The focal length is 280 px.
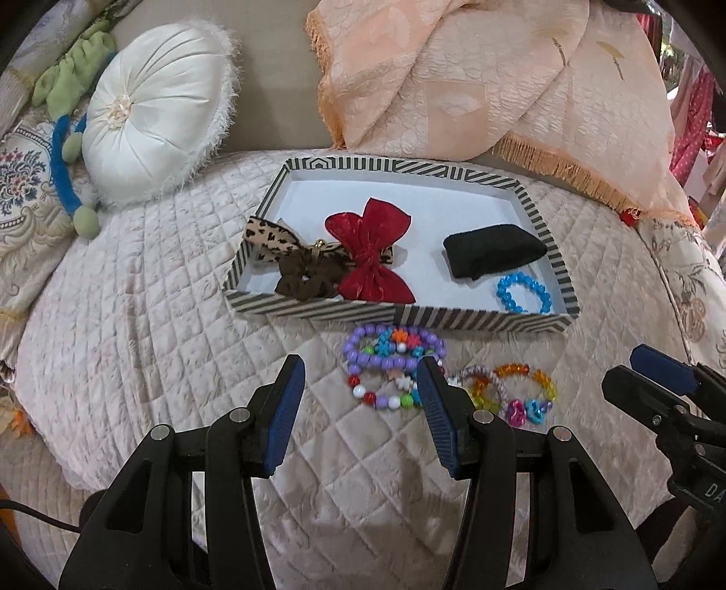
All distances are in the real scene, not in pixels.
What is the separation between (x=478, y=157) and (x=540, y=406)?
1.310 ft

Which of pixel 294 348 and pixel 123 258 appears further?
pixel 123 258

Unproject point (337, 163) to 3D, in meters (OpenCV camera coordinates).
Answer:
(-0.029, -0.181, 0.346)

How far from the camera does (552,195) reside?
38.1 centimetres

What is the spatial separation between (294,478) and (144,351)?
0.19 meters

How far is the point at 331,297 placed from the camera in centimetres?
22.0

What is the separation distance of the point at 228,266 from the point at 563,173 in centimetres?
56.0

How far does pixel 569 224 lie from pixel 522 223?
0.11 metres

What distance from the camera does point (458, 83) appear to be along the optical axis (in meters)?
0.32

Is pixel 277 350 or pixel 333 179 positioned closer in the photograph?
pixel 277 350

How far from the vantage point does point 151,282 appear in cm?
27.0

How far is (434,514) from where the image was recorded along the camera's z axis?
147 mm

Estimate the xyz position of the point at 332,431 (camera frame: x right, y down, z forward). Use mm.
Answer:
(-19, 97, 186)

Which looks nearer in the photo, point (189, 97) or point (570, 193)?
point (189, 97)

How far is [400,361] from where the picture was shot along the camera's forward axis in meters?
0.20

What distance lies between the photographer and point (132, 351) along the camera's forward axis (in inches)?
8.35

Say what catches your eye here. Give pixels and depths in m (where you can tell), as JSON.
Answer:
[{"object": "black pouch", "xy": [492, 250], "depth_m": 0.254}, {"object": "red bow", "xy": [370, 259], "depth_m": 0.242}, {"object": "white round cushion", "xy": [154, 114], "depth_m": 0.281}, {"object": "blue bead bracelet", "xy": [522, 293]}, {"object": "leopard bow", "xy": [268, 236], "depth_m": 0.249}, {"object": "peach fringed blanket", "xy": [454, 77], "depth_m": 0.314}]

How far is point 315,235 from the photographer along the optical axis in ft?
0.99
